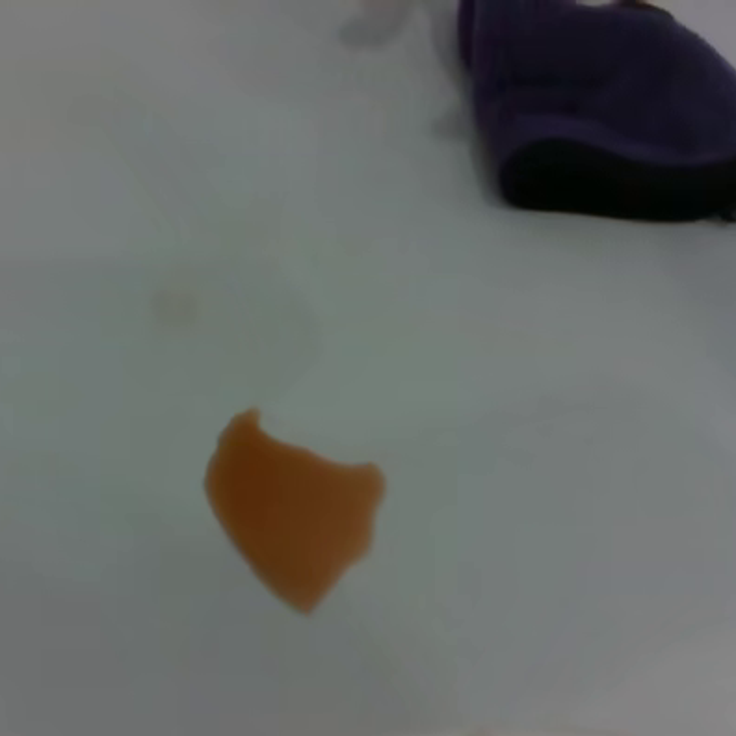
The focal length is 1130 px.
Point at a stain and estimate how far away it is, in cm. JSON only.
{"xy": [296, 510], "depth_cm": 28.5}
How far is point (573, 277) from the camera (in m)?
0.351
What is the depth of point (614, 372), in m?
0.332
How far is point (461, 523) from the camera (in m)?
0.292
